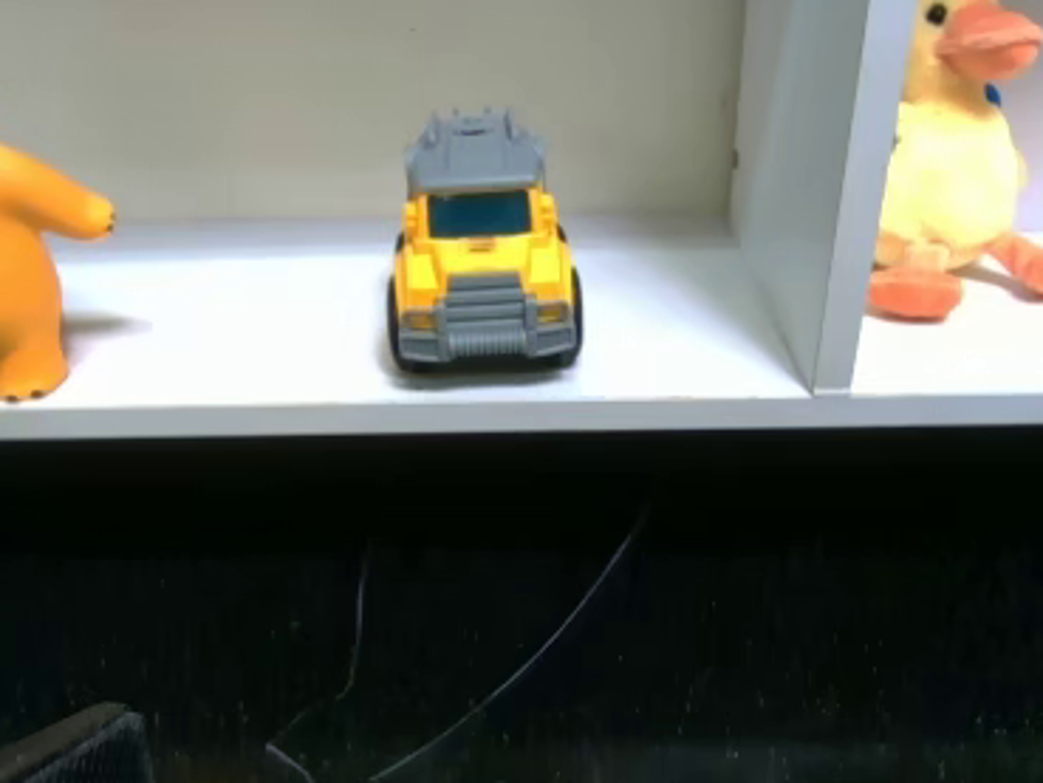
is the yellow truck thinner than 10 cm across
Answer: Yes
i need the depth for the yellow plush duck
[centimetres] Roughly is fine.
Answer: 32
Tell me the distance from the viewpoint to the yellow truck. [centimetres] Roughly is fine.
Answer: 28
